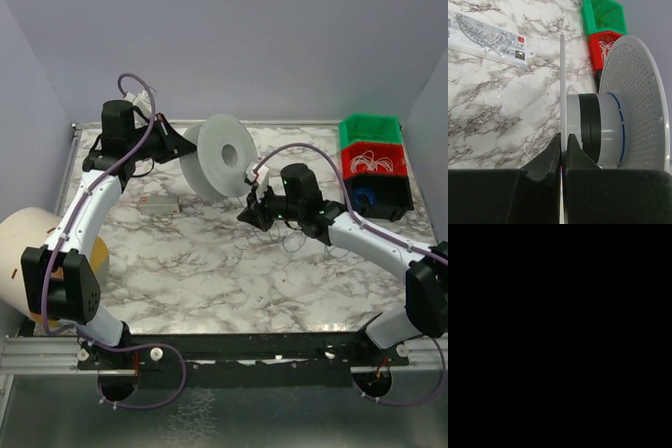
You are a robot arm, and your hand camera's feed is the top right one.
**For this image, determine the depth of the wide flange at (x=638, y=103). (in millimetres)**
144 millimetres.

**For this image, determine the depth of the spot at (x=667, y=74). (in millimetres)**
714 millimetres.

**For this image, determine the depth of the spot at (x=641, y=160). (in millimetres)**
140 millimetres.

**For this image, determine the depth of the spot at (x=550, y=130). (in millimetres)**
484 millimetres.

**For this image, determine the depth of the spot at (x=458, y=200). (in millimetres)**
31 millimetres.

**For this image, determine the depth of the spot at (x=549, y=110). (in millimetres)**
489 millimetres.

